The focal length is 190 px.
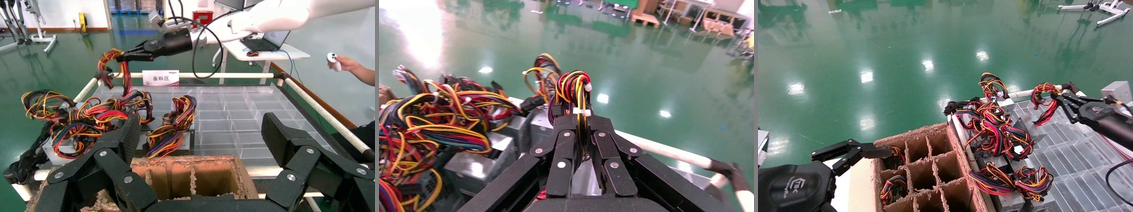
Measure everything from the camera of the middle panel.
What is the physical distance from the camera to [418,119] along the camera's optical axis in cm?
20.9

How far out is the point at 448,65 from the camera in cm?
217.6

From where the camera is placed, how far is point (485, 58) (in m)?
2.436

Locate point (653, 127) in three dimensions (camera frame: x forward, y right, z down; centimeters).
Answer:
(197.3, 87.2, 19.9)

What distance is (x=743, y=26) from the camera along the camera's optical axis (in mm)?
5399

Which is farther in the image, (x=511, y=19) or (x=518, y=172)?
(x=511, y=19)

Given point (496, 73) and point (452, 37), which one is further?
point (452, 37)

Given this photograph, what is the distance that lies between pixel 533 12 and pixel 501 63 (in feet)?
7.735

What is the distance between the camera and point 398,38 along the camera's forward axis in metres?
2.384

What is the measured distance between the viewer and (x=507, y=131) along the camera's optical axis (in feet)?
1.140

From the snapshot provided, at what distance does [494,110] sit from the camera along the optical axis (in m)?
0.345

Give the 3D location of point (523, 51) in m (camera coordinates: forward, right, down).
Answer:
(2.767, -0.639, -0.814)

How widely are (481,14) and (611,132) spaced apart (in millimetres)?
4219

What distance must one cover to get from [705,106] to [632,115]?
44.55 inches

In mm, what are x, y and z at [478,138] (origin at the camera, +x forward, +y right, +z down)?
(235, -109, 38)

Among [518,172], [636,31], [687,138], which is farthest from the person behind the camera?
[636,31]

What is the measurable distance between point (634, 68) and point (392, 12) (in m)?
3.746

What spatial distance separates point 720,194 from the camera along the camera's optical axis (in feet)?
1.567

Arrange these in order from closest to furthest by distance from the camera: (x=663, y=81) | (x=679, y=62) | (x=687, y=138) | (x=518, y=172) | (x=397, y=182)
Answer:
(x=518, y=172), (x=397, y=182), (x=687, y=138), (x=663, y=81), (x=679, y=62)

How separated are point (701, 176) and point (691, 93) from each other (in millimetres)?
2589

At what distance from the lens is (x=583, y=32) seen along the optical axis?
3803 millimetres

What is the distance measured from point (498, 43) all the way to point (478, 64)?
680 mm
